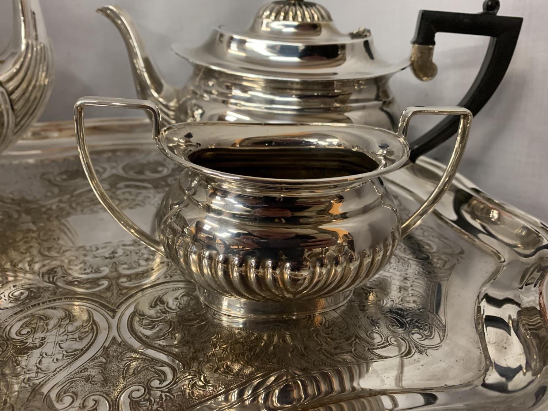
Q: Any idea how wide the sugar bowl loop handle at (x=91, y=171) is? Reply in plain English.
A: Measured across, the sugar bowl loop handle at (x=91, y=171) comes to 1.4 inches.
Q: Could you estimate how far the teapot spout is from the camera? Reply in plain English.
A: From the viewpoint of this photo, the teapot spout is 17.7 inches away.
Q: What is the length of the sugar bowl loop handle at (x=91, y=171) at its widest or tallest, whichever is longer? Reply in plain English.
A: The true length of the sugar bowl loop handle at (x=91, y=171), not its pixel size, is 2.8 inches.
